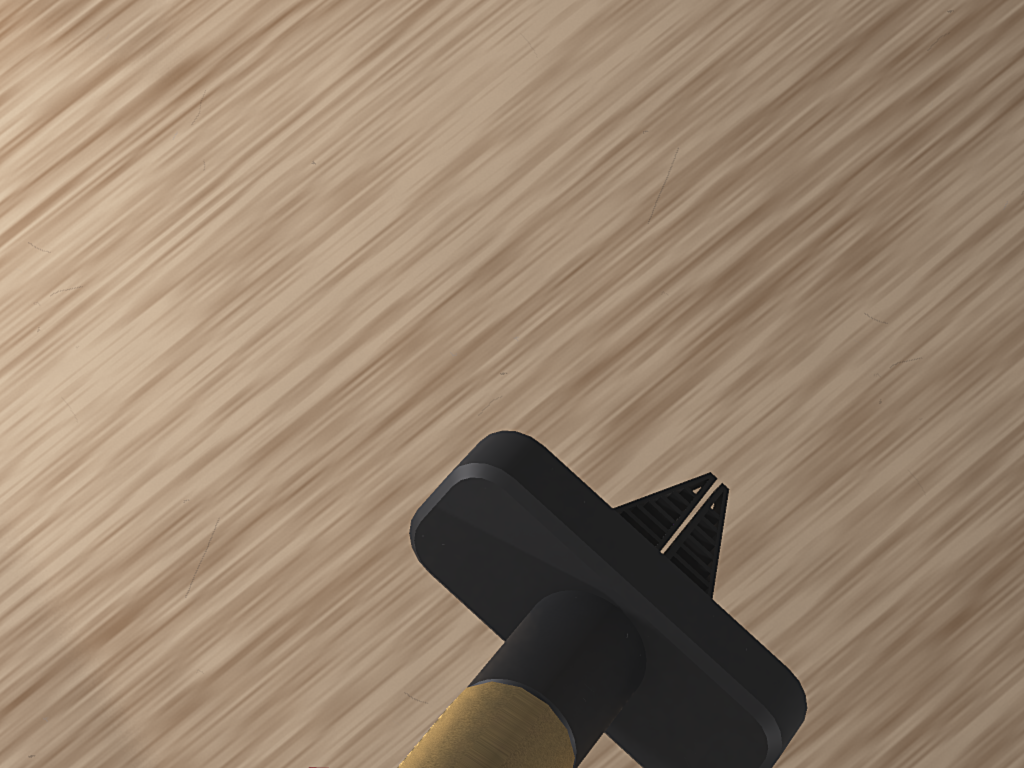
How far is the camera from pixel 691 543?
1.145 meters

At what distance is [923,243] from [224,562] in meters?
0.312

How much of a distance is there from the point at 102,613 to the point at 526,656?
0.350m

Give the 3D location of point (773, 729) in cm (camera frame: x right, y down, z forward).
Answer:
(8.3, 10.9, 107.8)

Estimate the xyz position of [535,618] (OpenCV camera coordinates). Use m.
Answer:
(0.007, 0.074, 1.069)

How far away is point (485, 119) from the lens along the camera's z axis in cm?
140.3

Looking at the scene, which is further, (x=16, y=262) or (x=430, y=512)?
(x=16, y=262)

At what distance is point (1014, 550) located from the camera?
135.8cm

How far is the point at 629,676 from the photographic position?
1.069m

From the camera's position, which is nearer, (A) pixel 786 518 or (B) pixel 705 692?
(B) pixel 705 692

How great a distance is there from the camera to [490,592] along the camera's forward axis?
1.098m

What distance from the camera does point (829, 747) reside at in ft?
4.393

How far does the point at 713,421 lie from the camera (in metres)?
1.372

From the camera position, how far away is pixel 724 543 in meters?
1.359

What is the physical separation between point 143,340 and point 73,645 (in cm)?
12.7

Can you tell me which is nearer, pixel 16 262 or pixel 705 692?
pixel 705 692

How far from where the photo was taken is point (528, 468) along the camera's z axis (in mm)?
1086

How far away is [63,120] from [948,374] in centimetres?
37.7

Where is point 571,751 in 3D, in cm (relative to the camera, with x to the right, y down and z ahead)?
(1.8, 11.1, 103.1)

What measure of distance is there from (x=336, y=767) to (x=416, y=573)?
83 mm

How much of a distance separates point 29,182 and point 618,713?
0.441 metres
